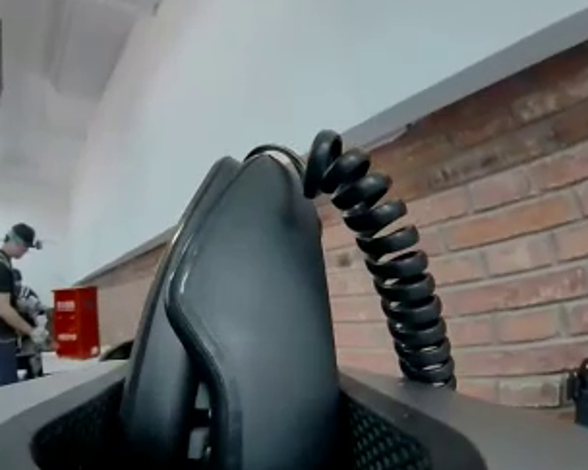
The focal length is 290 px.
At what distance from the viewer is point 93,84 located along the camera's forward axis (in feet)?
6.54

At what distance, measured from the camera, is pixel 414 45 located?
0.44 m

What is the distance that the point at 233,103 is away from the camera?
0.78m

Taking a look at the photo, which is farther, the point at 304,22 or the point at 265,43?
the point at 265,43

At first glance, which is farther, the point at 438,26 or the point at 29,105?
the point at 29,105

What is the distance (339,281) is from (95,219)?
2223mm

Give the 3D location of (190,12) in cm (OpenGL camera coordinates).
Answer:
(-40.2, 95.1, -98.8)

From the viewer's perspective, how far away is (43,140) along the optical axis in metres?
2.53

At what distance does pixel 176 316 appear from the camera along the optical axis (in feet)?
0.25

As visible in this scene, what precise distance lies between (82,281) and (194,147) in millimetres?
2701

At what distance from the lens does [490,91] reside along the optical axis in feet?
1.56

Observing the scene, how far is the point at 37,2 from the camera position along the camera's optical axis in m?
1.14

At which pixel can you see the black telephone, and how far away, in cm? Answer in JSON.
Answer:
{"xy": [244, 362], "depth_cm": 8.0}

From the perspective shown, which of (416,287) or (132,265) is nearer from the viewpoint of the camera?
(416,287)

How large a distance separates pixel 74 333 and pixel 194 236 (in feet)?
7.17

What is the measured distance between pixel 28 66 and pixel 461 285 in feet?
10.17

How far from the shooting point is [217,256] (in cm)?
9.1

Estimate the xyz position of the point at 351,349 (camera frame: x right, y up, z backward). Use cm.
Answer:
(14.0, -26.9, -68.0)
